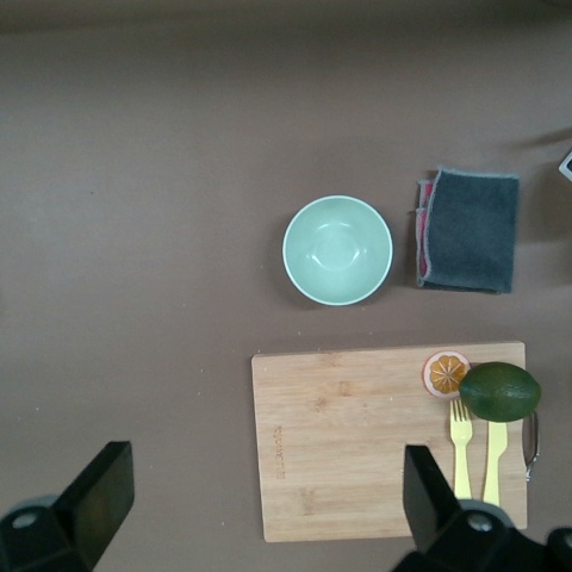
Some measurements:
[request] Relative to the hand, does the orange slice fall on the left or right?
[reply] right
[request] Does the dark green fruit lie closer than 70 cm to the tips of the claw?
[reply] yes
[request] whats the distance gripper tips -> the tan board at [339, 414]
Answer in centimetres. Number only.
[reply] 40.8
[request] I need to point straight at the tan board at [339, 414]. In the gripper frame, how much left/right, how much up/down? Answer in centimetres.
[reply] right: 5.8 / down: 13.8
